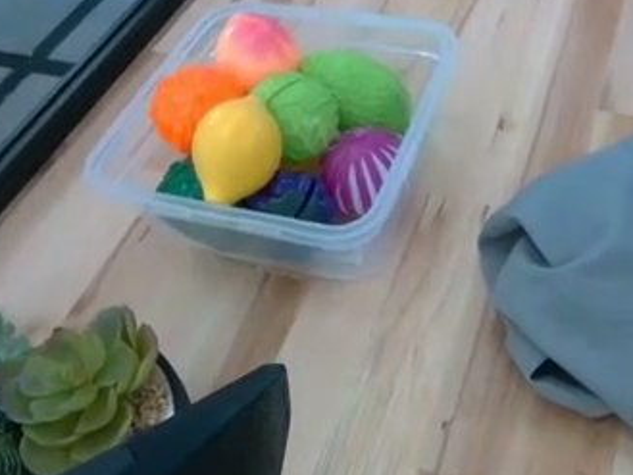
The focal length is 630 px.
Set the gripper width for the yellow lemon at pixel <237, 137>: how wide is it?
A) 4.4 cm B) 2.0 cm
A) 4.4 cm

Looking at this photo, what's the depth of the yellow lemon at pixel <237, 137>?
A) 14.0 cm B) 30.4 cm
B) 30.4 cm

